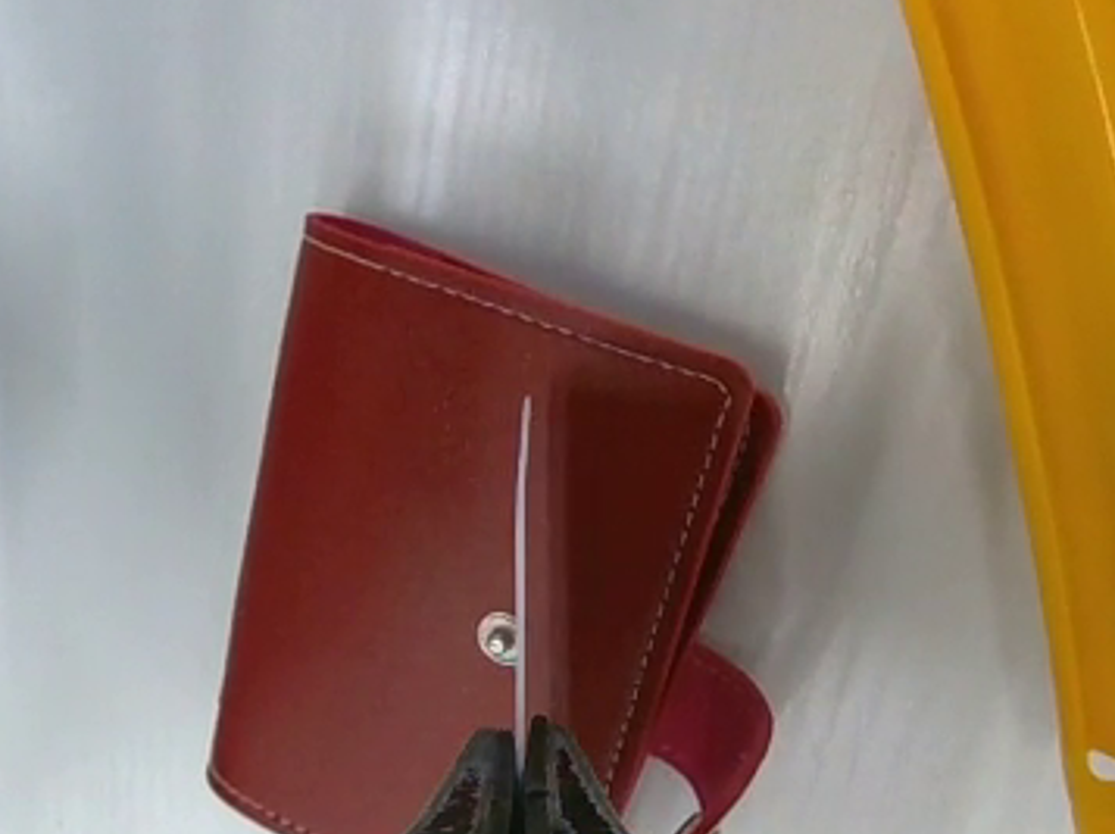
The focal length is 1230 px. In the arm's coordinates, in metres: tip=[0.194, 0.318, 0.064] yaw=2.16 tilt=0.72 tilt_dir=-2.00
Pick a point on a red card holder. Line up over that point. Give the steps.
Red card holder: pixel (363, 676)
Spot straight below the gripper: (630, 660)
Offset right in the image ≈ -0.047 m
Offset up in the image ≈ -0.011 m
Image right, in the arm's axes = (cos(yaw), sin(yaw)) = (cos(2.16), sin(2.16)) = (-0.556, 0.831)
Image up, in the arm's axes = (-sin(yaw), cos(yaw)) = (-0.831, -0.556)
Move = offset right · image right + offset up · image up = -0.047 · (-0.556, 0.831) + (-0.011) · (-0.831, -0.556) = (0.035, -0.033) m
Target = tip + move = (0.194, 0.318) + (0.035, -0.033) = (0.229, 0.285) m
Distance to move = √(0.035² + (-0.033)²) = 0.048 m
Lined up to begin with (within 0.02 m)? 0.048 ≥ 0.02, so no
